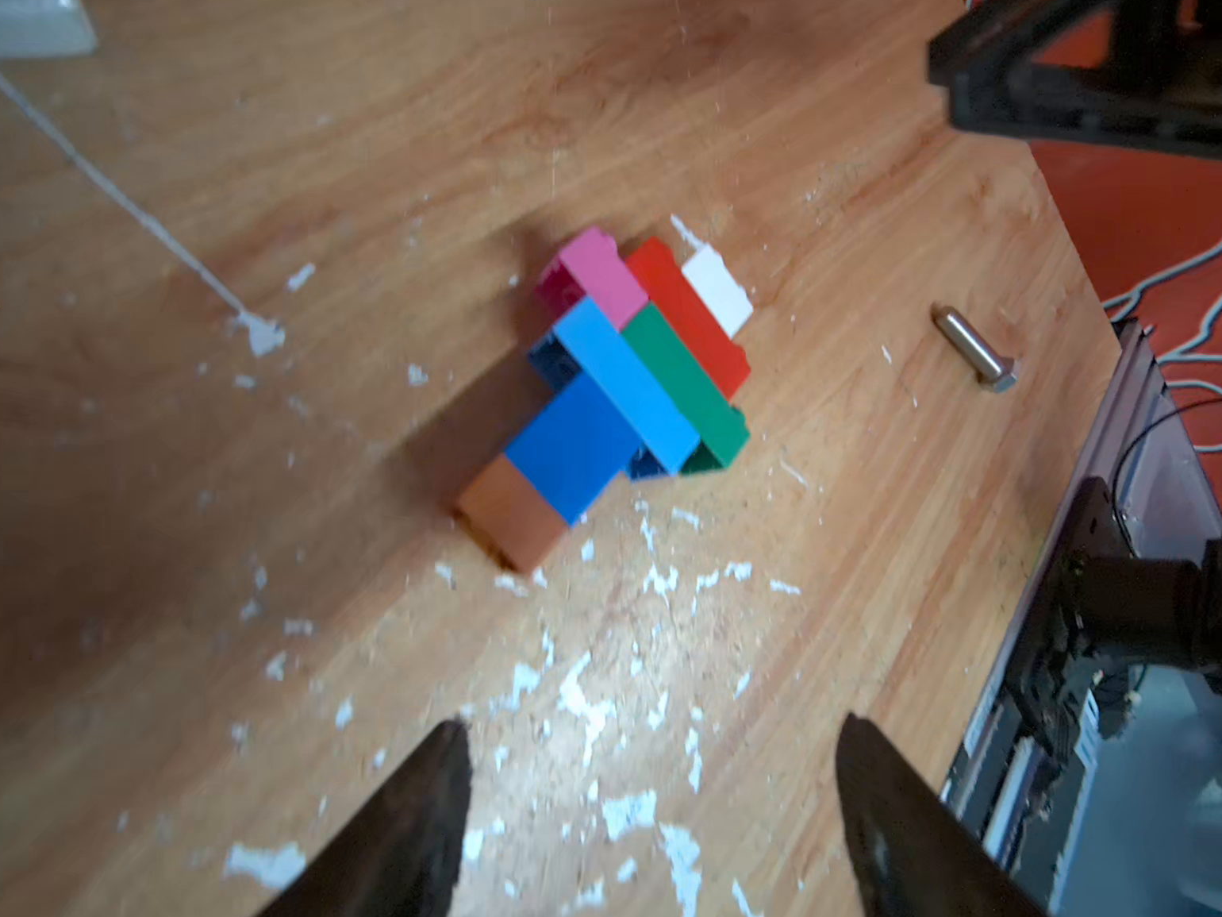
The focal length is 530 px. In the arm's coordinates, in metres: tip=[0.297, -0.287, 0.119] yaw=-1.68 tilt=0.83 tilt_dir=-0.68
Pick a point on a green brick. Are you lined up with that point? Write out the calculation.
Green brick: at (651, 337)
Spot straight below the gripper: (495, 656)
Offset right in the image: about 0.043 m
Offset up in the image: about 0.105 m
Image right, in the arm's axes = (cos(yaw), sin(yaw)) = (cos(-1.68), sin(-1.68)) = (-0.109, -0.994)
Image up, in the arm's axes = (-sin(yaw), cos(yaw)) = (0.994, -0.109)
Move = offset right * image right + offset up * image up = 0.043 * (-0.109, -0.994) + 0.105 * (0.994, -0.109) = (0.100, -0.054) m
Target = tip + move = (0.297, -0.287) + (0.100, -0.054) = (0.397, -0.341) m
Length of the move = sqrt(0.100^2 + (-0.054)^2) = 0.114 m
Lined up (within 0.02 m)? 0.114 >= 0.02, so no
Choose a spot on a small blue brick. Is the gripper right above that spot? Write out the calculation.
Small blue brick: at (577, 443)
Spot straight below the gripper: (495, 656)
Offset right in the image: about 0.016 m
Offset up in the image: about 0.066 m
Image right, in the arm's axes = (cos(yaw), sin(yaw)) = (cos(-1.68), sin(-1.68)) = (-0.109, -0.994)
Image up, in the arm's axes = (-sin(yaw), cos(yaw)) = (0.994, -0.109)
Move = offset right * image right + offset up * image up = 0.016 * (-0.109, -0.994) + 0.066 * (0.994, -0.109) = (0.064, -0.023) m
Target = tip + move = (0.297, -0.287) + (0.064, -0.023) = (0.361, -0.310) m
Length of the move = sqrt(0.064^2 + (-0.023)^2) = 0.068 m
Lined up (within 0.02 m)? 0.068 >= 0.02, so no
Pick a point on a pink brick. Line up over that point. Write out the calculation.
Pink brick: at (587, 271)
Spot straight below the gripper: (495, 656)
Offset right in the image: about 0.018 m
Offset up in the image: about 0.124 m
Image right, in the arm's axes = (cos(yaw), sin(yaw)) = (cos(-1.68), sin(-1.68)) = (-0.109, -0.994)
Image up, in the arm's axes = (-sin(yaw), cos(yaw)) = (0.994, -0.109)
Move = offset right * image right + offset up * image up = 0.018 * (-0.109, -0.994) + 0.124 * (0.994, -0.109) = (0.121, -0.031) m
Target = tip + move = (0.297, -0.287) + (0.121, -0.031) = (0.418, -0.318) m
Length of the move = sqrt(0.121^2 + (-0.031)^2) = 0.125 m
Lined up already (within 0.02 m)? 0.125 >= 0.02, so no
